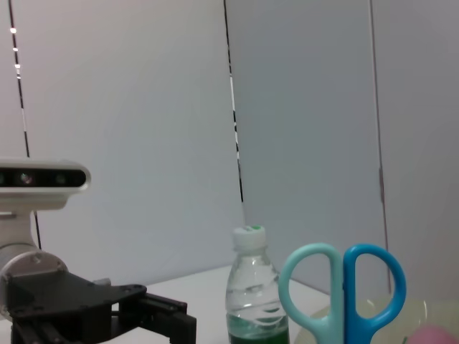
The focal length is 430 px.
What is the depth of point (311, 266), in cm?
74.4
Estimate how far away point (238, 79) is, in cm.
89.0
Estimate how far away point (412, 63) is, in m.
0.517
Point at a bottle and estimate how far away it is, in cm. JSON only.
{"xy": [257, 320], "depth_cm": 39.3}
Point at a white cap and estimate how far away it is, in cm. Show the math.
Pixel: (249, 238)
Endpoints: (233, 240), (266, 237)
Size in the image = √((266 − 233)² + (240 − 237)²) = 33 px
Physical size ≈ 3.1 cm
Depth = focal length × physical size / size in the image = 430 × 3.1 / 33 = 40.4 cm
